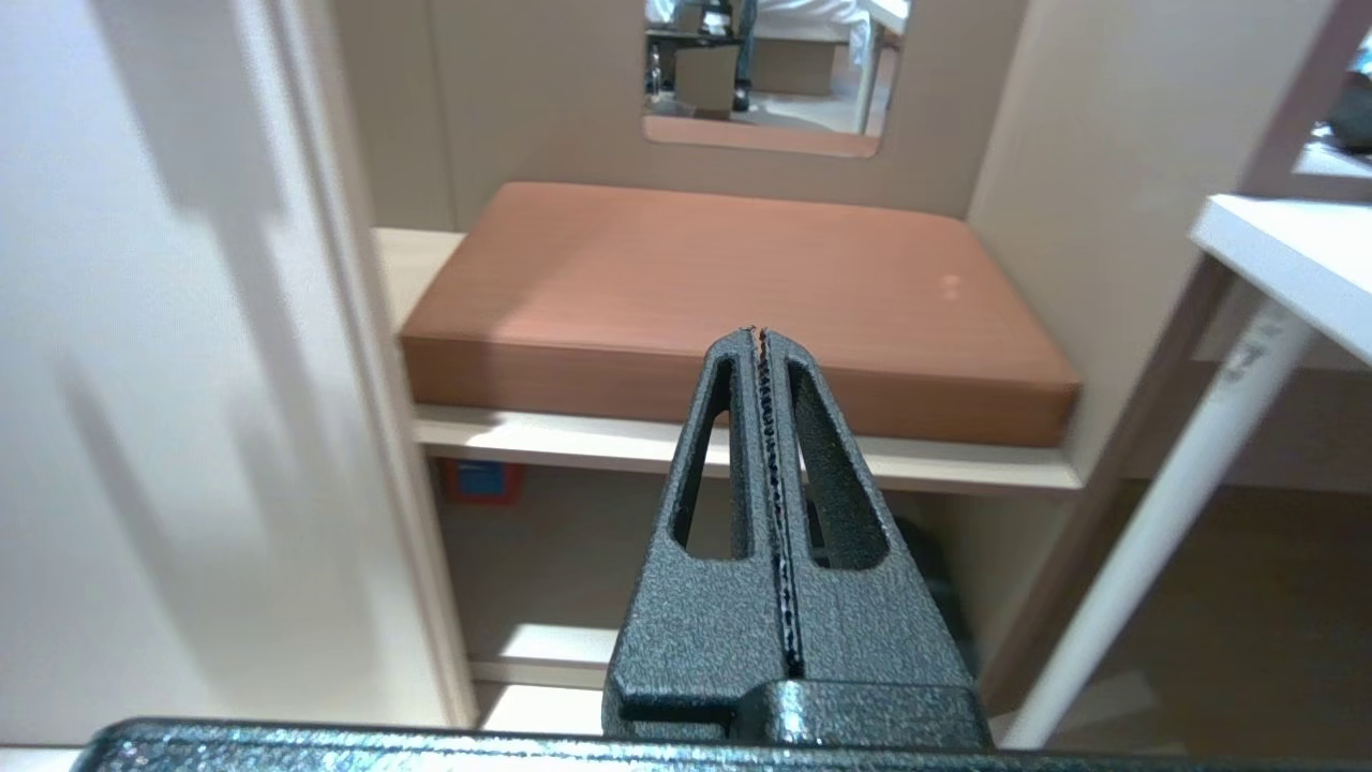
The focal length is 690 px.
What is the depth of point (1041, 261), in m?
0.791
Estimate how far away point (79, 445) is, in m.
0.550
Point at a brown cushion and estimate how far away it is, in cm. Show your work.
Pixel: (741, 290)
Edge pixels: (427, 289), (1048, 333)
Span in the image = √((1048 − 427)² + (333 − 289)²) = 623 px
Real span ≈ 66.8 cm
Depth = focal length × real span ÷ span in the image = 690 × 66.8 ÷ 623 = 74.0 cm
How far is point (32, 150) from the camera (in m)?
0.421
